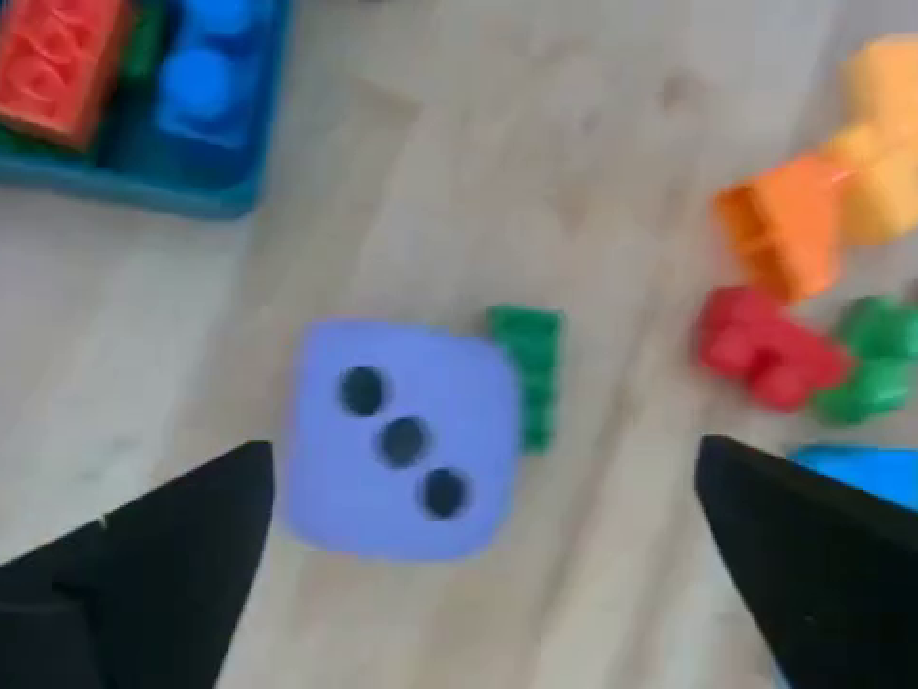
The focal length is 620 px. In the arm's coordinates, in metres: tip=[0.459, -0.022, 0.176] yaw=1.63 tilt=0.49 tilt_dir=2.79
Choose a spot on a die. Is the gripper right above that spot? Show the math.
Die: at (398, 441)
Spot straight below the gripper: (395, 437)
Error right in the image ~ 0.001 m
Error up in the image ~ -0.001 m
Image right, in the arm's axes = (cos(yaw), sin(yaw)) = (cos(1.63), sin(1.63)) = (-0.059, 0.998)
Image up, in the arm's axes = (-sin(yaw), cos(yaw)) = (-0.998, -0.059)
Move = error right * image right + error up * image up = 0.001 * (-0.059, 0.998) + (-0.001) * (-0.998, -0.059) = (0.001, 0.001) m
New position = tip + move = (0.459, -0.022) + (0.001, 0.001) = (0.460, -0.021) m
Distance to move = sqrt(0.001**2 + 0.001**2) = 0.001 m
Lined up (within 0.02 m)? 0.001 < 0.02, so yes
